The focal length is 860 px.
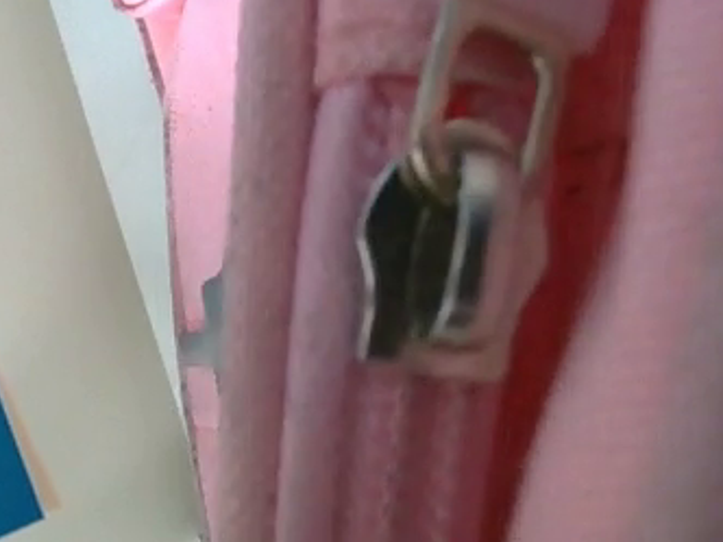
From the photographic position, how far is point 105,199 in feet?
2.395

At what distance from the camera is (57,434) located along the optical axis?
71.8 cm

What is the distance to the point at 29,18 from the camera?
695mm

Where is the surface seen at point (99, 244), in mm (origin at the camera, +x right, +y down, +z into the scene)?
(-227, -22, 729)

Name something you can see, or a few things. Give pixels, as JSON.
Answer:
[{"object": "metal zip slider", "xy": [447, 257]}]

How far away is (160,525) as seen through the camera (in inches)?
30.43

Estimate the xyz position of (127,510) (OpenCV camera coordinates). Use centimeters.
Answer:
(-21.2, 21.7, 75.5)

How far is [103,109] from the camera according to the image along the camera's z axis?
0.623 m

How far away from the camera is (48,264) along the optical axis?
709mm

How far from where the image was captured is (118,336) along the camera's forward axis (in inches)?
29.17

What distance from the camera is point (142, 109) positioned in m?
0.547
